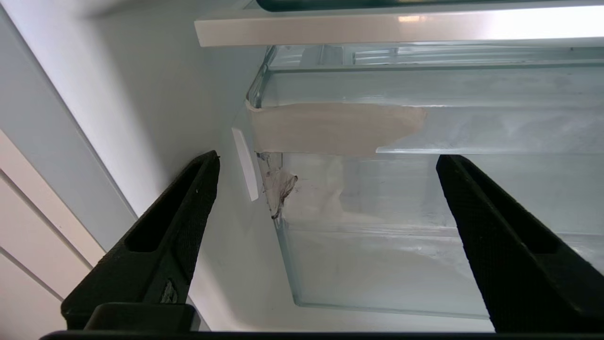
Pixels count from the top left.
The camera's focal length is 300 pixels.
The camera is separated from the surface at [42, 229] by 19 centimeters.
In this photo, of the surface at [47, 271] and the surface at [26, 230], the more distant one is the surface at [47, 271].
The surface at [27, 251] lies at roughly 20 centimeters from the camera.
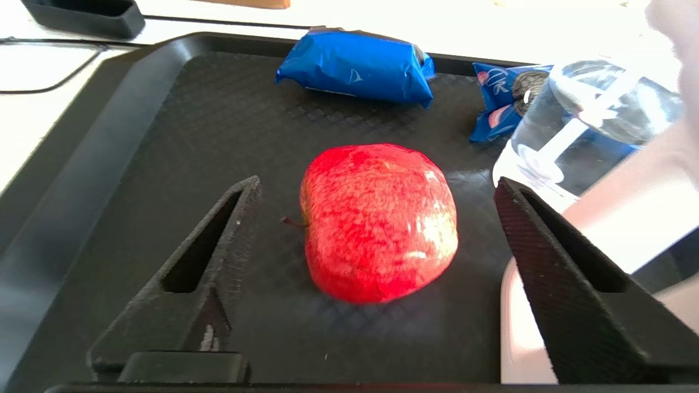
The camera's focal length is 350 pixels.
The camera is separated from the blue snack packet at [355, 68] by 27 centimeters.
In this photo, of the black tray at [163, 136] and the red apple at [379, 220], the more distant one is the black tray.
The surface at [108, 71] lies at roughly 27 centimeters from the camera.
